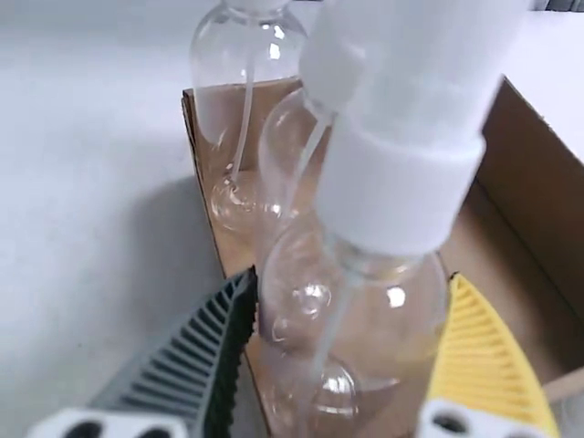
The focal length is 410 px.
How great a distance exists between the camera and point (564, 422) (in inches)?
6.60

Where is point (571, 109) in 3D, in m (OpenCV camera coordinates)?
(0.214, -0.085, 0.317)

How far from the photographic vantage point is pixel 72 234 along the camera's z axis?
0.211 metres

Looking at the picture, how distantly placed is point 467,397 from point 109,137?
248 mm

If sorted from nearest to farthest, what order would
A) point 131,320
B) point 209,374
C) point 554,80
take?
point 209,374 → point 131,320 → point 554,80

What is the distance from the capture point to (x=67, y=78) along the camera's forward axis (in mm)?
289

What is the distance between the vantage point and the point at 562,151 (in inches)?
7.73

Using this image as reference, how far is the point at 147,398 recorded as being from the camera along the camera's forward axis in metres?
0.081

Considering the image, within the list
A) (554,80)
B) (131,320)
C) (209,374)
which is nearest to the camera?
(209,374)

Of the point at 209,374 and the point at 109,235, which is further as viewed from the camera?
the point at 109,235

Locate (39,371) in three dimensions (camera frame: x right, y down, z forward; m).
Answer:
(-0.103, 0.061, 0.168)

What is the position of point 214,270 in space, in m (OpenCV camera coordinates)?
(-0.039, 0.025, 0.205)

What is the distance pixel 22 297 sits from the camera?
187mm

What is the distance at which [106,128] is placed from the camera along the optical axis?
26.3 cm

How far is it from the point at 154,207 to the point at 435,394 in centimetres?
18.5

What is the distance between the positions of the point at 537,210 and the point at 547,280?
0.037 meters

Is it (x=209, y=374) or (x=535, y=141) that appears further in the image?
(x=535, y=141)

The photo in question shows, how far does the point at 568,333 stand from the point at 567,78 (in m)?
0.251

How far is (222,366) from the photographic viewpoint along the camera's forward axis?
0.095 metres

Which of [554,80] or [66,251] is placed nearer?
[66,251]

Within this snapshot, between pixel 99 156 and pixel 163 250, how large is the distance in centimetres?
8.1

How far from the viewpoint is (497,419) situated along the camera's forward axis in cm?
7.0

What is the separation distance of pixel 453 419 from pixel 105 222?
0.196 meters
